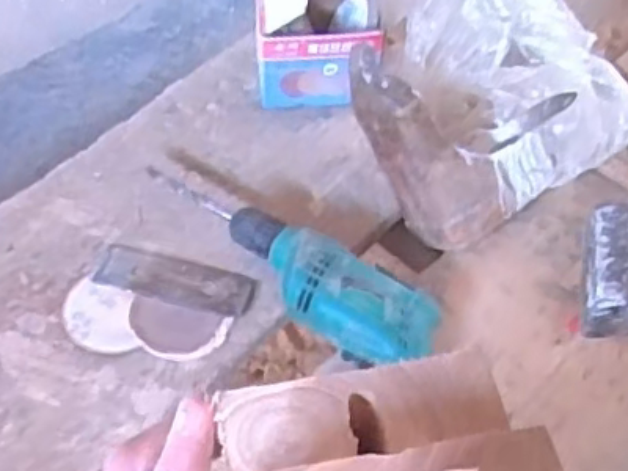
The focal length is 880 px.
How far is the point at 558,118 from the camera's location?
35.24 inches

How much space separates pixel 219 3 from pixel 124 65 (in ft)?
0.48

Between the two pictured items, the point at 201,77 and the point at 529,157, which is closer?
the point at 529,157

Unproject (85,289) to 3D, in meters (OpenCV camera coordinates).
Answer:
(-0.221, 0.052, 0.842)

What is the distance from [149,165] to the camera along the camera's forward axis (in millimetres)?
914

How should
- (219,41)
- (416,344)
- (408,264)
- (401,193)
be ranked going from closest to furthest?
1. (416,344)
2. (401,193)
3. (408,264)
4. (219,41)

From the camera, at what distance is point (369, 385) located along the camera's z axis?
1.041 ft

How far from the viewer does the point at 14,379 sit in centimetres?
79.0

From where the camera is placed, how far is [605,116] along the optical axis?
900 mm

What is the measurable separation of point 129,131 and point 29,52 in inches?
5.56

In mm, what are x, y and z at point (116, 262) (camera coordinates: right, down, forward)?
(-195, 27, 863)

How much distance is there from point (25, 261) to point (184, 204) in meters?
0.17

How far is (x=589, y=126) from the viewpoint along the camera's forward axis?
35.36 inches

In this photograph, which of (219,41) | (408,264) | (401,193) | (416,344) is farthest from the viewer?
(219,41)

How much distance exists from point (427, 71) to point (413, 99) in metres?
0.09

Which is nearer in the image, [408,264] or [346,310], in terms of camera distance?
[346,310]

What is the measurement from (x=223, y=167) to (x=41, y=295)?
236 mm

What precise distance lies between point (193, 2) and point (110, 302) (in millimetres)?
440

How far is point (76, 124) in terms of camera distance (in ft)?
3.55

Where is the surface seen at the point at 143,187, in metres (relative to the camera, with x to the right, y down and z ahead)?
(-0.177, -0.050, 0.905)

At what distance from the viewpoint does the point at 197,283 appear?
2.791 ft

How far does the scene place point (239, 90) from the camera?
1010 mm

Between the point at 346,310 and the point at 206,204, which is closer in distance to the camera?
the point at 346,310
